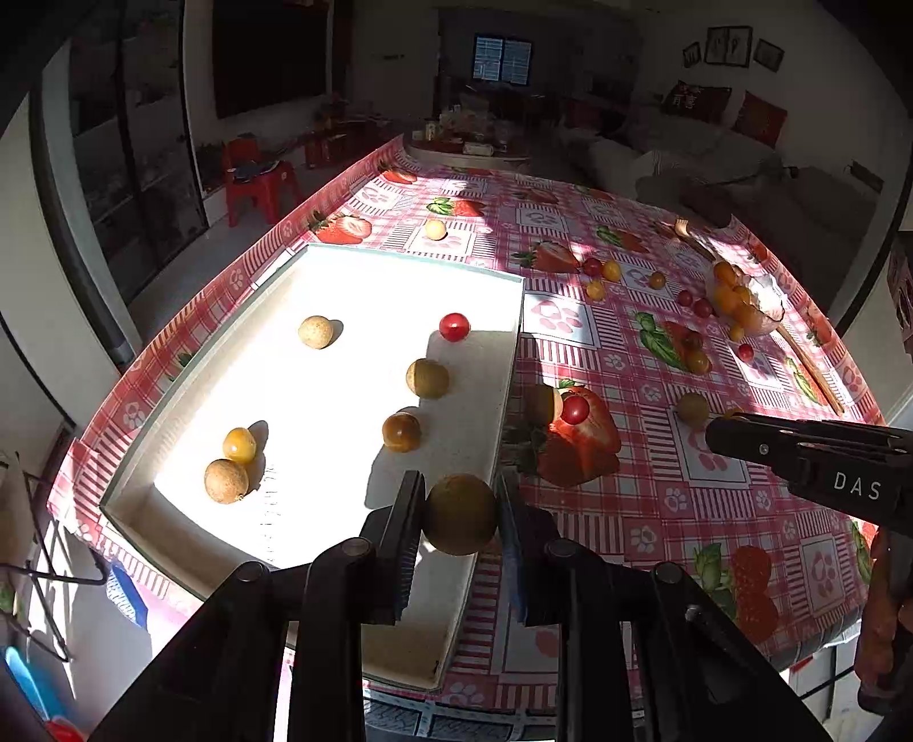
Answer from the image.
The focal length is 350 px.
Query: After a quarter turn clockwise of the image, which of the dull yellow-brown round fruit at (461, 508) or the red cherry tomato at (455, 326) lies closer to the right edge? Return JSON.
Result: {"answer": "the red cherry tomato"}
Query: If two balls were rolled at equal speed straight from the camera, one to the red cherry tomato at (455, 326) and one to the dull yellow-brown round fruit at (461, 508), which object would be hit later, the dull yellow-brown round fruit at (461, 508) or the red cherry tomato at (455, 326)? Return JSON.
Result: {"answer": "the red cherry tomato"}
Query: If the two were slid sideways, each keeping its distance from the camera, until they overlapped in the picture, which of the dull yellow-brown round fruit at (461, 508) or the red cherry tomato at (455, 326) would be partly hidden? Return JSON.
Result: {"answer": "the red cherry tomato"}
